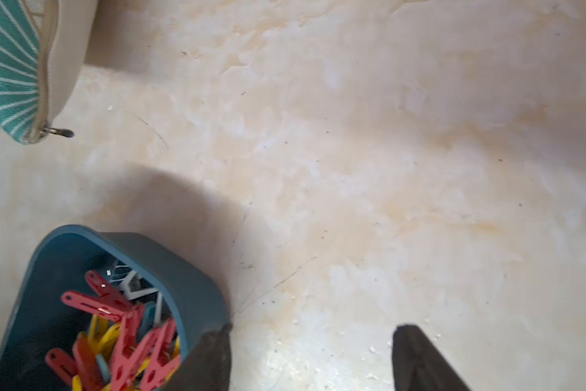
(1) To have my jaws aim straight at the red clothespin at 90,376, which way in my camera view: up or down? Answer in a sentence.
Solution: It has to go down to point at the red clothespin at 90,376.
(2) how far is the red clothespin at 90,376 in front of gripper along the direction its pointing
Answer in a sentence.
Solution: The red clothespin at 90,376 is 10.3 cm ahead.
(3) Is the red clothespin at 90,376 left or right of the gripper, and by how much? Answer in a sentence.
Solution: It comes to 17.9 cm to the left.
